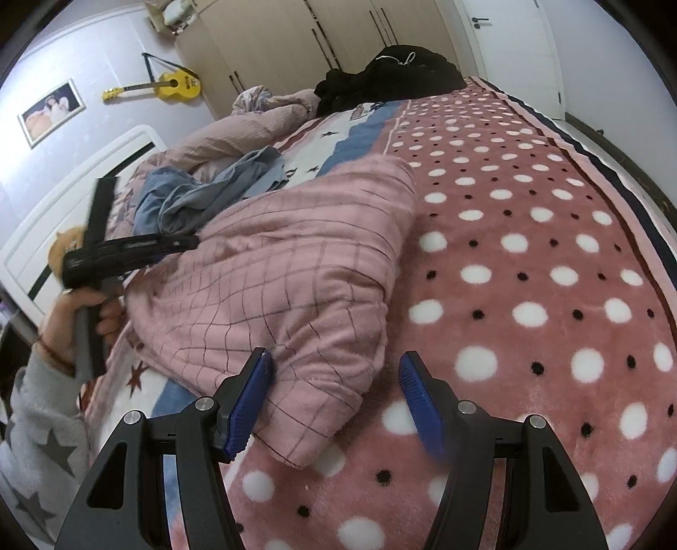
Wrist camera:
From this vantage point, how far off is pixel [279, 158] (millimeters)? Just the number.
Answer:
533
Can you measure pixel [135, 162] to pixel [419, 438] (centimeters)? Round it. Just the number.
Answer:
201
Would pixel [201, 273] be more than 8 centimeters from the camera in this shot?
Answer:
Yes
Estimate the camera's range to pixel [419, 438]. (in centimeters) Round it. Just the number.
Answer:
9
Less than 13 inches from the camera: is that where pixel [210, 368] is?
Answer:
Yes
